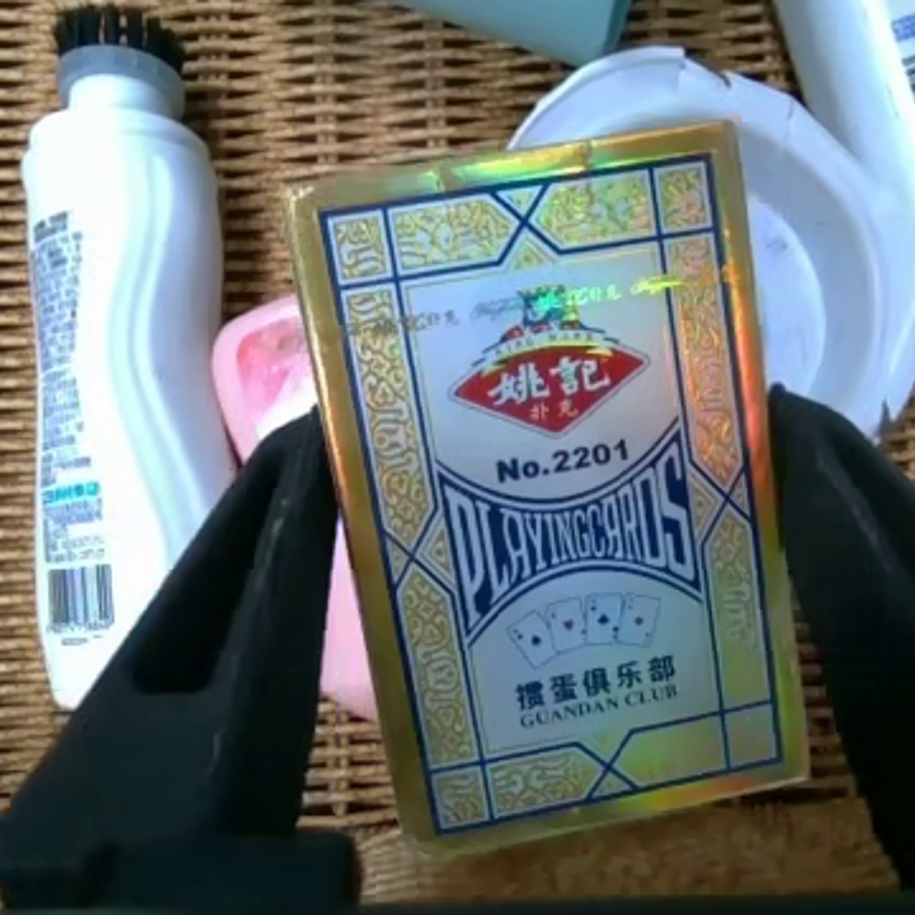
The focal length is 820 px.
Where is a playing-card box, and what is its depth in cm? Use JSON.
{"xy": [529, 296], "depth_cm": 10.8}
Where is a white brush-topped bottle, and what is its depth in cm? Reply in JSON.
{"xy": [133, 458], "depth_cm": 15.9}
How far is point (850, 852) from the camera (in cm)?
17.2
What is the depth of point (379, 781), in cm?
19.0
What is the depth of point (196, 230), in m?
0.172
